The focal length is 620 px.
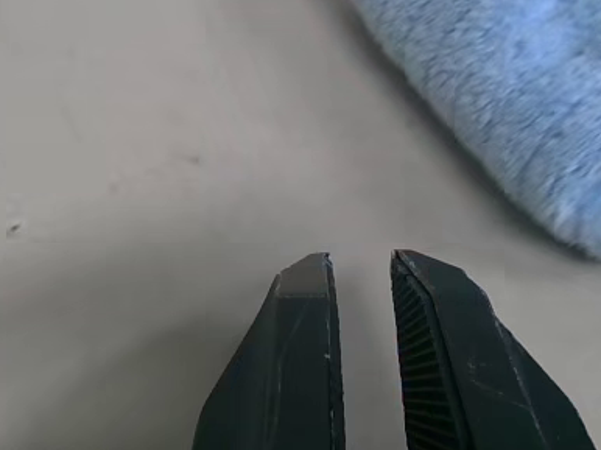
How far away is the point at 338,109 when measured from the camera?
149mm

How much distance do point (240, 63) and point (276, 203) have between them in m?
0.050

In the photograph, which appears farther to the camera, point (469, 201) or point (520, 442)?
point (469, 201)

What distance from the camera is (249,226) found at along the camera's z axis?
0.420ft

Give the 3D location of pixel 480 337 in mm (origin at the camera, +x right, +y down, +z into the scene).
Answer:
(21, 13, 71)

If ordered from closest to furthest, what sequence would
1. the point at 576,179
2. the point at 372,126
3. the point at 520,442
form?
the point at 520,442 → the point at 576,179 → the point at 372,126

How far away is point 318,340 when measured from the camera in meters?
0.071

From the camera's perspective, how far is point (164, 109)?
0.495ft

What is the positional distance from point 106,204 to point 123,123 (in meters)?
0.026

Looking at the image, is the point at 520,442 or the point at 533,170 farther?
the point at 533,170

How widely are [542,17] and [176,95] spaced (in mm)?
87

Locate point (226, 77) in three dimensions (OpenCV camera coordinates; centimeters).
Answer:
(-1.9, -3.8, 15.8)

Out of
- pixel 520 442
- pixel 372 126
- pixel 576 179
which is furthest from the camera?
pixel 372 126

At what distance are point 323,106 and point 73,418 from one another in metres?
0.088

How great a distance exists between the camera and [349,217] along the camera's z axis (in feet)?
0.421

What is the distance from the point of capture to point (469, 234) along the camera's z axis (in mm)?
124

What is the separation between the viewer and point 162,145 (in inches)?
5.63

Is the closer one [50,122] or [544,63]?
[544,63]

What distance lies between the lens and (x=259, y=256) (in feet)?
0.407

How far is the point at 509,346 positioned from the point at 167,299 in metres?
0.068

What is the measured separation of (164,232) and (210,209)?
0.011m

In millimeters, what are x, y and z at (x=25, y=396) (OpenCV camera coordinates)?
(-47, 30, 106)

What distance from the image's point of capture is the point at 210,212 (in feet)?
0.428
